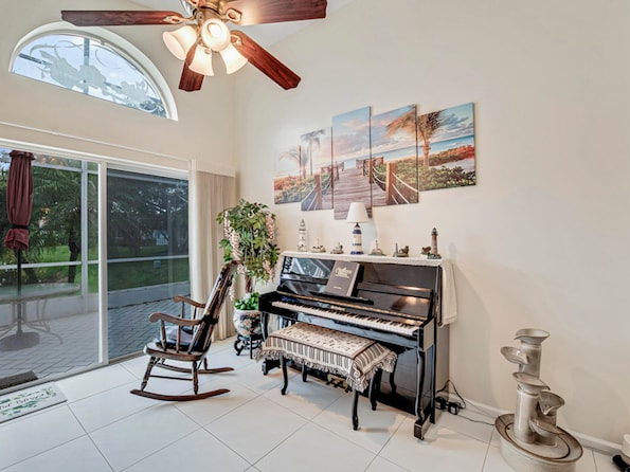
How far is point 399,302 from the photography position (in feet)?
7.13

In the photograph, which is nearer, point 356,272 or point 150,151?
point 356,272

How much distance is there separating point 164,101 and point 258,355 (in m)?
3.09

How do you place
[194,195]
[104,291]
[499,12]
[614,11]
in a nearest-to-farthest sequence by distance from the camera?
[614,11], [499,12], [104,291], [194,195]

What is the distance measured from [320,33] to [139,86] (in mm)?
2096

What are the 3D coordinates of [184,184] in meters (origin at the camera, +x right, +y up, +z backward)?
(-1.65, 0.65, -3.63)

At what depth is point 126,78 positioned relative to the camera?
3.11m

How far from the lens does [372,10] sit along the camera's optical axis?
2724 mm

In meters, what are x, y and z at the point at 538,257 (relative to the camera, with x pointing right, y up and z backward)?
(1.56, -0.15, -2.01)

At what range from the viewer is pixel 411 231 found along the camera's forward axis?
99.5 inches

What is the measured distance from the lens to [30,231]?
2.57 m

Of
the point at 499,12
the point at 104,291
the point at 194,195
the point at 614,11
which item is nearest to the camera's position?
the point at 614,11

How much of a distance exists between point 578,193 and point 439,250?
939mm

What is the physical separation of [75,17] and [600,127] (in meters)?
3.25

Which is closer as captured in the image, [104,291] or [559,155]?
[559,155]

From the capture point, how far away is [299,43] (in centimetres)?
331

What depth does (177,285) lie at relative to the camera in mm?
3568

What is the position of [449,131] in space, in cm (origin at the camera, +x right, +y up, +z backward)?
(108, 84, -231)

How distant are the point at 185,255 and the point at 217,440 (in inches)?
89.9

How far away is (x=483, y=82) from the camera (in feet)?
7.17

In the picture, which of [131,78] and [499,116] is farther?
[131,78]

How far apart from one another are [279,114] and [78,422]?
3.42 m

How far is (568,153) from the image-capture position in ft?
6.28
